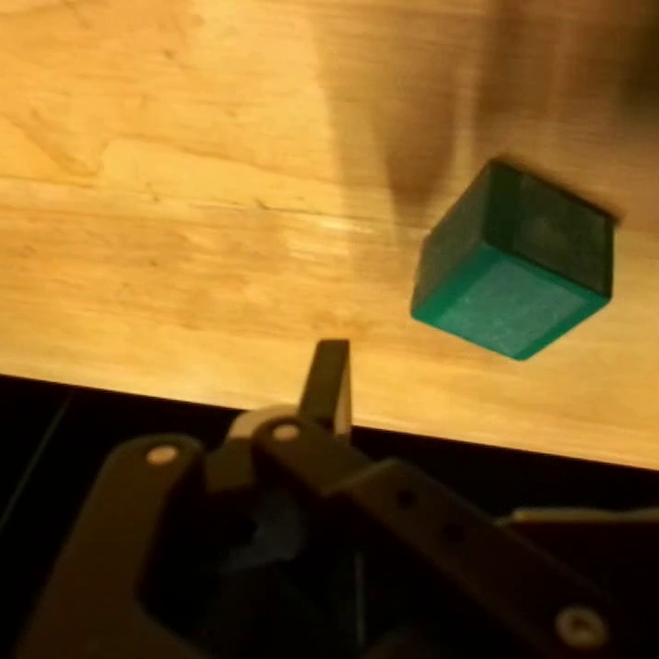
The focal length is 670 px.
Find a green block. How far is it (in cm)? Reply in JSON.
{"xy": [512, 265], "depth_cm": 15.6}
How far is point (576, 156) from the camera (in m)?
0.164
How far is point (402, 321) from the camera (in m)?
0.235
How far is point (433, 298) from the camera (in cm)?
17.3
